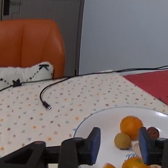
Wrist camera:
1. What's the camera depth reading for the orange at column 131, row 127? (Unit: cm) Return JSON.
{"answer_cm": 28.0}
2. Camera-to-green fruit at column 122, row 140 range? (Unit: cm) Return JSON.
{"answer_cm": 26.4}
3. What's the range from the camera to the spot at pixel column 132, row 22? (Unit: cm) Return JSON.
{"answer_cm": 113.7}
